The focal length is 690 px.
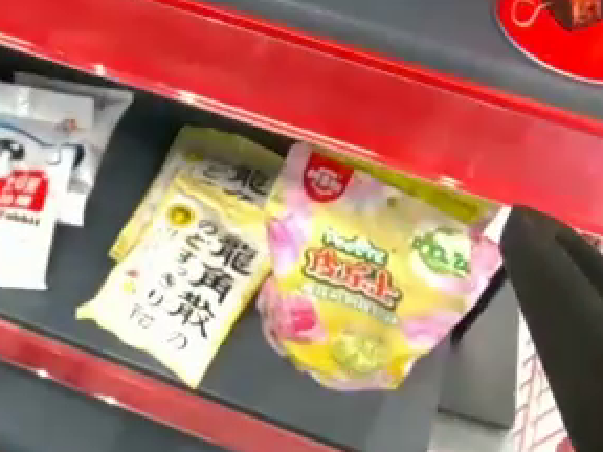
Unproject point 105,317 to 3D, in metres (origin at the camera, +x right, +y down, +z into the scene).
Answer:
(-0.181, 0.085, 0.613)

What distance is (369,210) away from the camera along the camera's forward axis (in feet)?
1.730

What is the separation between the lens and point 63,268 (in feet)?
2.121

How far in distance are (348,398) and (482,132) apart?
41.6cm

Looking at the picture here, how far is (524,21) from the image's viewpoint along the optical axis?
262 millimetres

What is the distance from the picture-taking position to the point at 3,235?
62.6 centimetres

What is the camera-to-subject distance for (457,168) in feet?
0.889

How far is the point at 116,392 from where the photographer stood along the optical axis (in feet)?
2.043

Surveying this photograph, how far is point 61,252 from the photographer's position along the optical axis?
656mm

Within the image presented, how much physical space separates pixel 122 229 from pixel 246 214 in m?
0.127

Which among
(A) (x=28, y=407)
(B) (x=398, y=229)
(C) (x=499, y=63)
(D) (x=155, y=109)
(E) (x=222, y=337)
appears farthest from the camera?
(A) (x=28, y=407)

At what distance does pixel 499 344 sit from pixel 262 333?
2.497 ft

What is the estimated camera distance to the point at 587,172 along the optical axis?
0.267 metres

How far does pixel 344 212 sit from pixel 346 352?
13.2 centimetres

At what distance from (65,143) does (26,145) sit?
0.131ft

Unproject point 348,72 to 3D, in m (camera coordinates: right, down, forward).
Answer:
(0.016, -0.056, 0.258)

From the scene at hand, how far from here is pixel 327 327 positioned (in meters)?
0.582

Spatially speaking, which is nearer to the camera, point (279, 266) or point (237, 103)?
point (237, 103)

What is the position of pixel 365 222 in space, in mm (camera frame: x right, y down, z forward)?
(45, -1, 528)

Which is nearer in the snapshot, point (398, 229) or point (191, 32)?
point (191, 32)

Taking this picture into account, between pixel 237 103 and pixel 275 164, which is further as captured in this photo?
pixel 275 164

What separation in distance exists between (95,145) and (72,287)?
16.3 cm

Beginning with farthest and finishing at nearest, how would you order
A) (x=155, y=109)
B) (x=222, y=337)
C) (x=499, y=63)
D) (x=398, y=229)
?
1. (x=155, y=109)
2. (x=222, y=337)
3. (x=398, y=229)
4. (x=499, y=63)
